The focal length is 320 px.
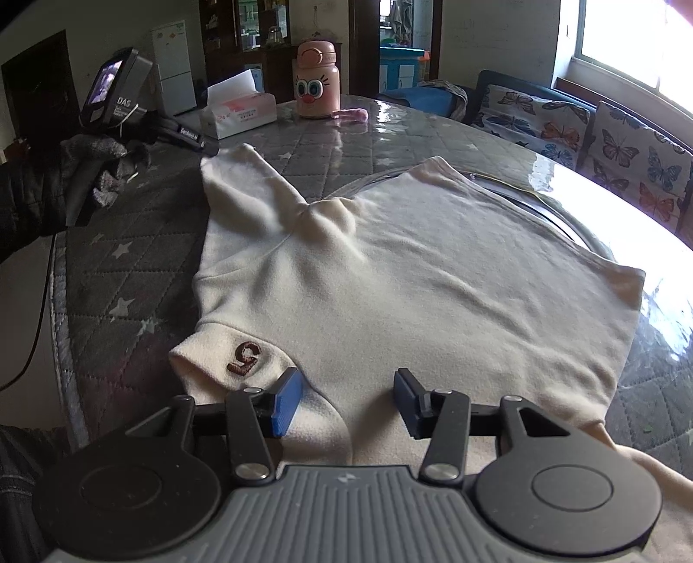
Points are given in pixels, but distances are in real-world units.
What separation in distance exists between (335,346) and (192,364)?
0.079 meters

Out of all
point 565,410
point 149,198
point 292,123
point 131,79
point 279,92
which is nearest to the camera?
point 565,410

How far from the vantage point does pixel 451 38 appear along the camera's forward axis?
4.894 feet

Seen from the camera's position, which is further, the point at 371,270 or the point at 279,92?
the point at 279,92

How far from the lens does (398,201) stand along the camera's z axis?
0.307 m

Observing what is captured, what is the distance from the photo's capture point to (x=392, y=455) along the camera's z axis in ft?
0.442

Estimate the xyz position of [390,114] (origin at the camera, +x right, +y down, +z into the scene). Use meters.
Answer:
(0.084, -0.362, 0.548)

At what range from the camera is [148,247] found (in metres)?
0.265

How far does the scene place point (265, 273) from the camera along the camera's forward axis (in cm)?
22.0

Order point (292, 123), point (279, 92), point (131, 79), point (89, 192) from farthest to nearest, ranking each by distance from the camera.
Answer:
point (279, 92) > point (292, 123) > point (89, 192) > point (131, 79)

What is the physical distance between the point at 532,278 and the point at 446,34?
2.195 m

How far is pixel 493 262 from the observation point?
0.802ft

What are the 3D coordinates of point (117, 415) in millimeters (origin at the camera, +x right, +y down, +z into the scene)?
(-142, 71, 151)

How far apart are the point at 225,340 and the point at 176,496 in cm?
13.4

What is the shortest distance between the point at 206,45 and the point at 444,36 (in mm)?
3627

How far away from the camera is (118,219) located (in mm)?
308

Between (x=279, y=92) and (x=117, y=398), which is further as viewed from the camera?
(x=279, y=92)

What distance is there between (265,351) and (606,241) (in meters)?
0.374

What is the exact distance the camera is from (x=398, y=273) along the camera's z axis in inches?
9.22

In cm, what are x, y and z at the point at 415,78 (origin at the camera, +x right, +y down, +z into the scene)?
(77.5, -254.7, 299.5)

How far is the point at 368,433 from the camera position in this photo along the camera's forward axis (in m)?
0.144

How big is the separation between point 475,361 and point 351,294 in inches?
3.48
